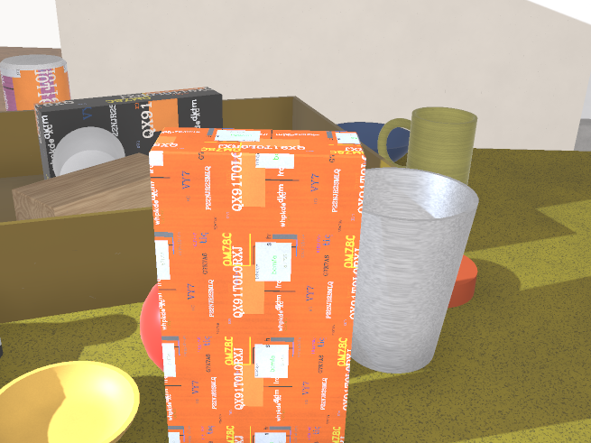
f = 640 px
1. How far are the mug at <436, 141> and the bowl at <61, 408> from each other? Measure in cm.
roughly 43.0 centimeters
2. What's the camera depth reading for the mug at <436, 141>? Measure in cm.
roughly 64.0 centimeters
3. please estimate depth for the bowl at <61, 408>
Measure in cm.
roughly 36.9 centimeters
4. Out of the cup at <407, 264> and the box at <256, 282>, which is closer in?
the box
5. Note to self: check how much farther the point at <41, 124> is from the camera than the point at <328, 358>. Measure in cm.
roughly 29.0 centimeters
